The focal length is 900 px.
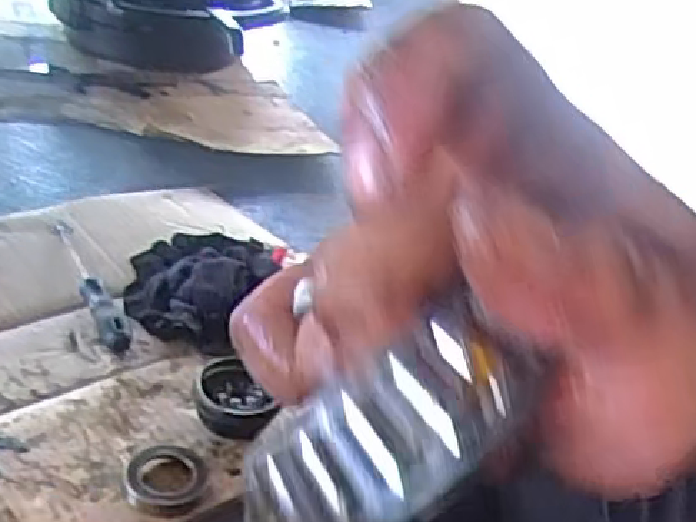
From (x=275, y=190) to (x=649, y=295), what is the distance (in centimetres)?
98.9

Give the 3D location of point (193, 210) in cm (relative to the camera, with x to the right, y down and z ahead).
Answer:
(-17.8, -5.8, 103.0)

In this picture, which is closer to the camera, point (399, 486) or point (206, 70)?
point (399, 486)

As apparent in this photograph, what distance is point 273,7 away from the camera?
141.7 cm

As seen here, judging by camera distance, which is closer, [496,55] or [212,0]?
[496,55]

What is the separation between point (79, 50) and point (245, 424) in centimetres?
94.9

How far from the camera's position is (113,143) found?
1181mm

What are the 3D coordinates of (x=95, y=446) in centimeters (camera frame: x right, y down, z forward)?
(-19.6, 14.4, 68.8)

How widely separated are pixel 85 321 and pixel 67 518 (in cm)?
23.6

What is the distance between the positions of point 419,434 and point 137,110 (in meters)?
1.225

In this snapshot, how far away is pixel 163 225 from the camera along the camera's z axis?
983 mm

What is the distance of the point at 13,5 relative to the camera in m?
1.575

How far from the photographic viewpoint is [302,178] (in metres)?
1.167

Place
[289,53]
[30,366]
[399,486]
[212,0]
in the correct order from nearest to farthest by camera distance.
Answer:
1. [399,486]
2. [30,366]
3. [212,0]
4. [289,53]

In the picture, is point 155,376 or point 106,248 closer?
point 155,376

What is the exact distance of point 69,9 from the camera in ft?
4.639

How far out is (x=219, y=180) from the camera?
1.120 metres

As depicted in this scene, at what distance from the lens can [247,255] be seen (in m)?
0.934

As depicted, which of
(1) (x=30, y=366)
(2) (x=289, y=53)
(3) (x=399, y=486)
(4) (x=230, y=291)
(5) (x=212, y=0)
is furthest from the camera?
(2) (x=289, y=53)

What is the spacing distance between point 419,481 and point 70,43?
145.1 centimetres

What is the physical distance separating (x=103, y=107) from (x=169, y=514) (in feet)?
2.593

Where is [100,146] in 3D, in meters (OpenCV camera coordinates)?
(-0.325, -0.150, 1.171)

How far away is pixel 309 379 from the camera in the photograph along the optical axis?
0.183 metres
